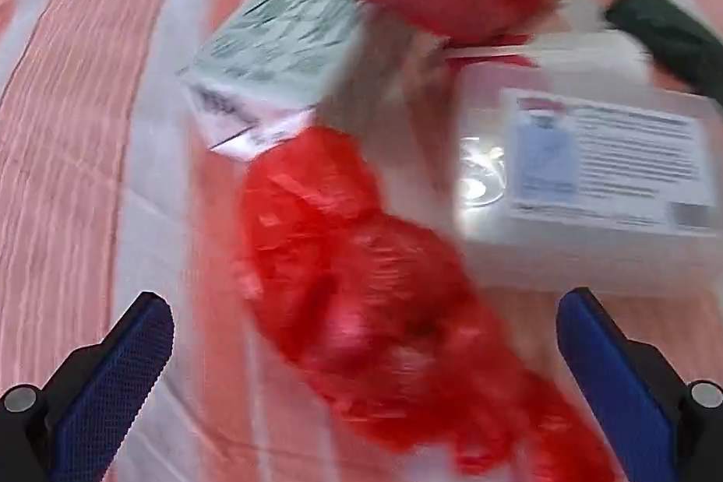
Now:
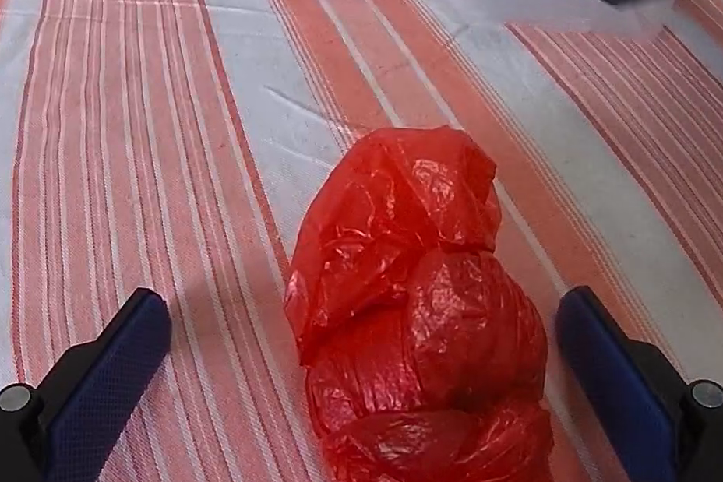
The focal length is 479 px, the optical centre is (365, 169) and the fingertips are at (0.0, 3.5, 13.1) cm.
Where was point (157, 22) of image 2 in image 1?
[73, 197]
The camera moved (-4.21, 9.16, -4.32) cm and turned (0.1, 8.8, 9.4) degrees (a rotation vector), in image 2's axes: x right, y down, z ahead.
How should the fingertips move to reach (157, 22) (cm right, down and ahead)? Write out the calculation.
In image 1: (73, 197)
Lens distortion: too large to triangulate
Estimated depth ≈ 18.1 cm
Right of the camera ≈ -8.7 cm
Down from the camera ≈ -6.2 cm
From the fingertips = (right, down, depth) − fingertips = (-8.7, -6.2, 18.1) − (0.0, 3.5, 13.1) = (-8.7, -9.7, 5.0) cm
Is that point where the fingertips would close? no
